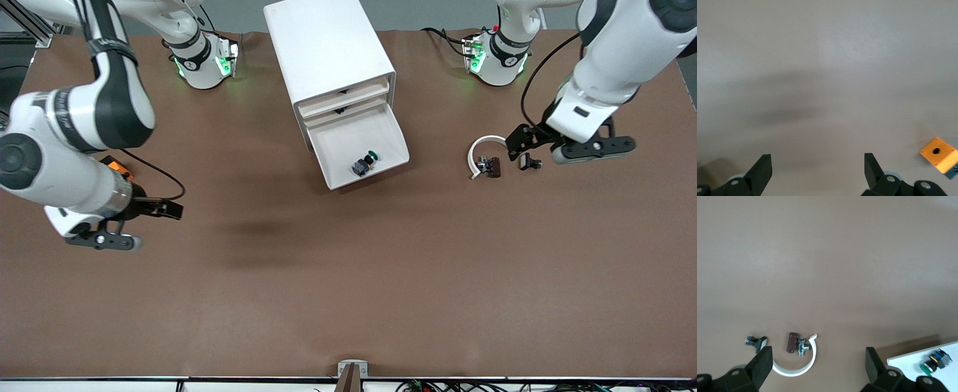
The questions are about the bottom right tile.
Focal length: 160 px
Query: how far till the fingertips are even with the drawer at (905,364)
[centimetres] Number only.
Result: 29.3
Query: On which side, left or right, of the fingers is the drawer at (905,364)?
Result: right
